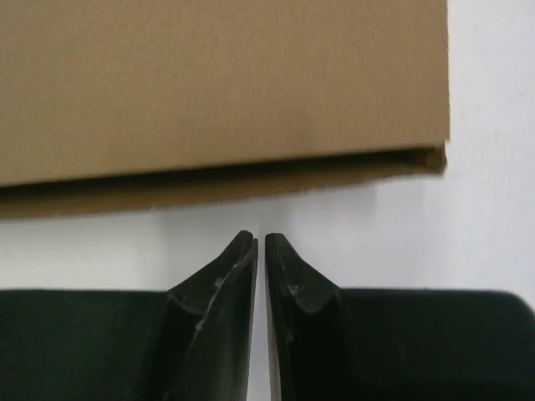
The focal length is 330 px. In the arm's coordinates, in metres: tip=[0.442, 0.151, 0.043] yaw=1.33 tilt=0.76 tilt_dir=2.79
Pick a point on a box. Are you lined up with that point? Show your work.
Box: at (165, 91)
Spot straight below the gripper: (255, 228)
Offset right in the picture ≈ -0.035 m
Offset up in the picture ≈ 0.057 m
Picture right, in the arm's axes = (cos(yaw), sin(yaw)) = (cos(1.33), sin(1.33)) = (0.238, 0.971)
Picture up, in the arm's axes = (-sin(yaw), cos(yaw)) = (-0.971, 0.238)
Move = offset right × picture right + offset up × picture up = -0.035 × (0.238, 0.971) + 0.057 × (-0.971, 0.238) = (-0.064, -0.020) m
New position = tip + move = (0.442, 0.151) + (-0.064, -0.020) = (0.378, 0.131) m
Length of the move = √((-0.064)² + (-0.020)²) = 0.067 m
Lined up (within 0.02 m)? 0.067 ≥ 0.02, so no
